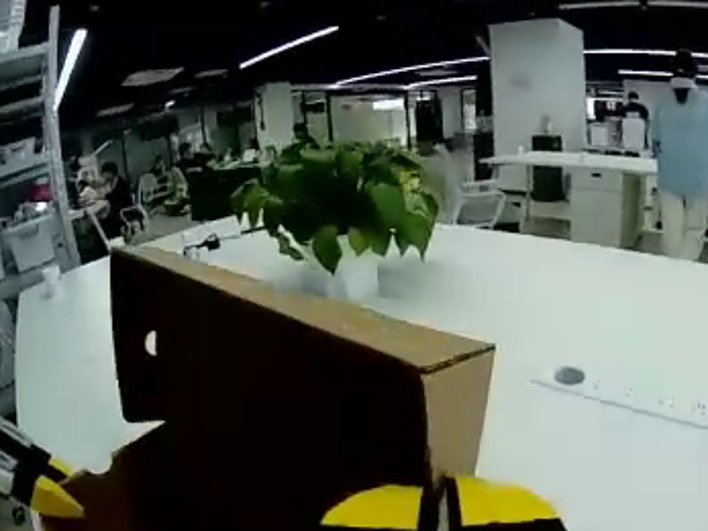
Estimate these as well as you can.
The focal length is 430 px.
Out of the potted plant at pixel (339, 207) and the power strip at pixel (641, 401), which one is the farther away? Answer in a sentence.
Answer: Of the potted plant at pixel (339, 207) and the power strip at pixel (641, 401), the more remote from the camera is the potted plant.
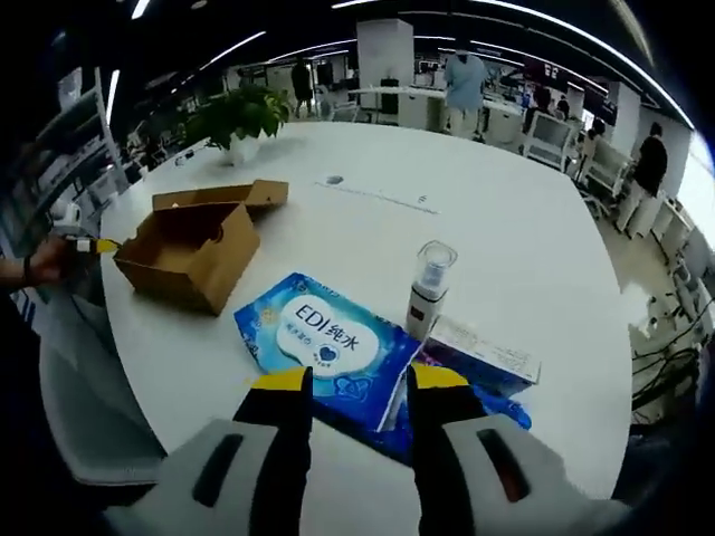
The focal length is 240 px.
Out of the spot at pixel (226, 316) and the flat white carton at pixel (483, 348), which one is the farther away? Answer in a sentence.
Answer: Of the spot at pixel (226, 316) and the flat white carton at pixel (483, 348), the more remote from the camera is the spot at pixel (226, 316).
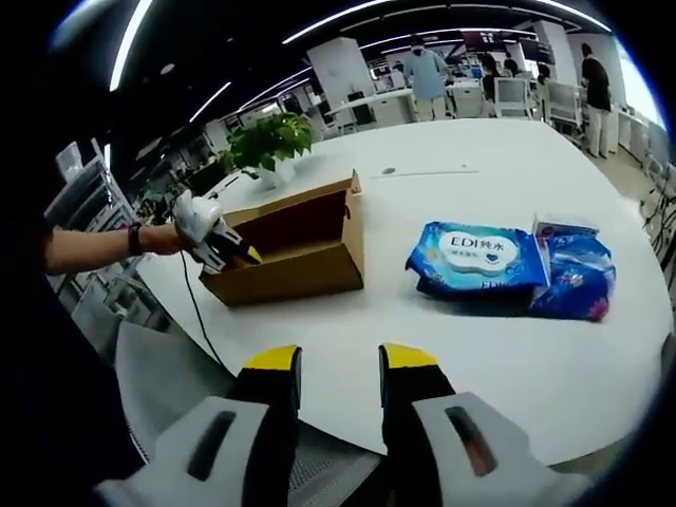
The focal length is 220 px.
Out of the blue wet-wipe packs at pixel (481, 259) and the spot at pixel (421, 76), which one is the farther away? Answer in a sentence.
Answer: Of the blue wet-wipe packs at pixel (481, 259) and the spot at pixel (421, 76), the more remote from the camera is the spot at pixel (421, 76).
